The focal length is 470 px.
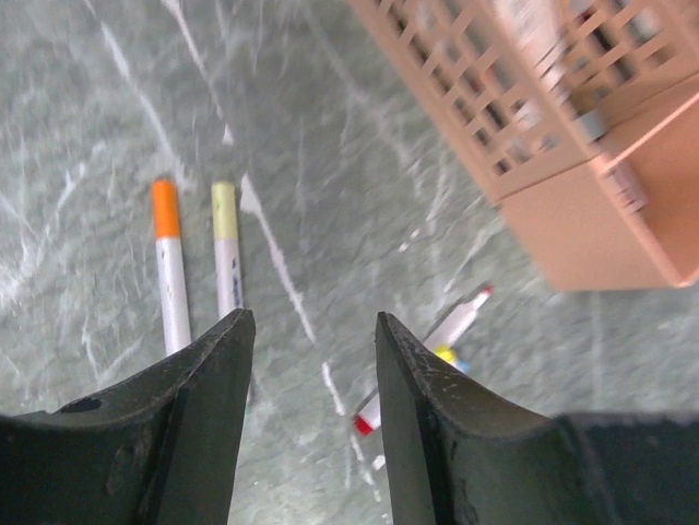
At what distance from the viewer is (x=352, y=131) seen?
0.907 ft

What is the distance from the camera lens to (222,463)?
0.349ft

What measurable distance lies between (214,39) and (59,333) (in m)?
0.180

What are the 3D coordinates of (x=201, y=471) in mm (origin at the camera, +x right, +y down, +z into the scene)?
(-28, 40, 89)

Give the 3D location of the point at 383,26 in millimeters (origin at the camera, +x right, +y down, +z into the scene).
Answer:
(20, -135, 272)

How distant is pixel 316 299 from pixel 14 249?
0.520 ft

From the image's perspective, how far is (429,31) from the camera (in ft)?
0.795

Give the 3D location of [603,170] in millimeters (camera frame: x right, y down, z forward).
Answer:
(109, -40, 205)

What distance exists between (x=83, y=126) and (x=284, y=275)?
0.439 feet

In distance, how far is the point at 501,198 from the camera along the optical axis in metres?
0.278

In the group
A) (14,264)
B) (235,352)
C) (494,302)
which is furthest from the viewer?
(494,302)

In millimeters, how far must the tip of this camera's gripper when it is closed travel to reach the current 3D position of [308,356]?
117

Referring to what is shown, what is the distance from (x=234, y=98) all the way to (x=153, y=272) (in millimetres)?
107

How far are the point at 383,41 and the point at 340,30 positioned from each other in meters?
0.027

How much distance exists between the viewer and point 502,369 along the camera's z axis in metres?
0.282

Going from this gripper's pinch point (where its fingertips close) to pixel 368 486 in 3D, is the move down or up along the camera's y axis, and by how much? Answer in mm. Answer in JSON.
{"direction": "down", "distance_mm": 106}

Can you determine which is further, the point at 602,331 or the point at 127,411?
the point at 602,331

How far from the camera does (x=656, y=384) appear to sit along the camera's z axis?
0.990 ft

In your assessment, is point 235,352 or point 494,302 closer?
point 235,352

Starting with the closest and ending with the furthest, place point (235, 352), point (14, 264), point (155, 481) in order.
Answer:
1. point (155, 481)
2. point (235, 352)
3. point (14, 264)

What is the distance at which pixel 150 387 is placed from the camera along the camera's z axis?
8.3cm

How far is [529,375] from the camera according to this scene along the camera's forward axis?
285mm

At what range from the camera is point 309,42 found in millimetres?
276

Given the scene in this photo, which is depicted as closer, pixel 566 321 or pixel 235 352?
pixel 235 352

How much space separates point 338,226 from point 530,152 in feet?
0.353

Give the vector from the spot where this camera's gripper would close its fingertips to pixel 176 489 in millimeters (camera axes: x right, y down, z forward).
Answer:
(-17, 18, -74)

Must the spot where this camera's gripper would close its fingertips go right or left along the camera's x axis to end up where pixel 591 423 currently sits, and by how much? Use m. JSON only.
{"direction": "right", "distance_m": 0.028}
